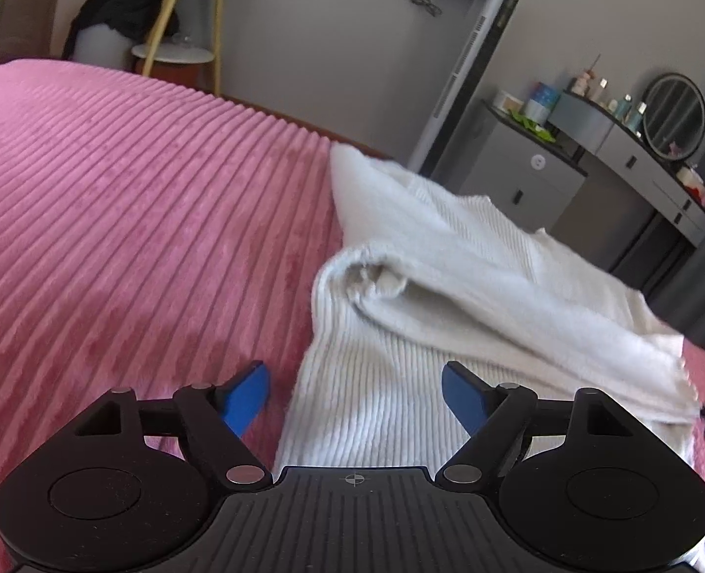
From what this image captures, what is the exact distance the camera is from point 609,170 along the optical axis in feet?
4.489

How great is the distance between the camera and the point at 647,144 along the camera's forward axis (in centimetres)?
118.3

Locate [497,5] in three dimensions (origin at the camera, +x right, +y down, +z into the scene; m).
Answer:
(0.496, -0.958, 0.925)

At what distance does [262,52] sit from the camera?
4.526 ft

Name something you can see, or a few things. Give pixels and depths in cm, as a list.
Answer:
- white ribbed knit garment [402,377]: 18.8 cm

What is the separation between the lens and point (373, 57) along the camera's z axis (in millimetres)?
1355

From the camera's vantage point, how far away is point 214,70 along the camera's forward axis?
4.488 ft

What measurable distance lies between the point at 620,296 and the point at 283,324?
41.4 cm

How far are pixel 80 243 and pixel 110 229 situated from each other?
0.071ft

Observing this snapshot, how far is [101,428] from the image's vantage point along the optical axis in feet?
0.244

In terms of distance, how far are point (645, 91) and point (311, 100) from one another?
60.72 inches

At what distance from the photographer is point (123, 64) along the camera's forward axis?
45.89 inches

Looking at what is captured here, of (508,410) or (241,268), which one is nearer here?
(508,410)

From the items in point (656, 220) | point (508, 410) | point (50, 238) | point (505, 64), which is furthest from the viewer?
point (656, 220)

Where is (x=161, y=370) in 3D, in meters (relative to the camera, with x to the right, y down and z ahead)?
(-0.084, 0.037, 0.145)

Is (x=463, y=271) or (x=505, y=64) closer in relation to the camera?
(x=463, y=271)

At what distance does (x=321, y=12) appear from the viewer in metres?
1.243

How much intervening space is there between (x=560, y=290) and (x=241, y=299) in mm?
308
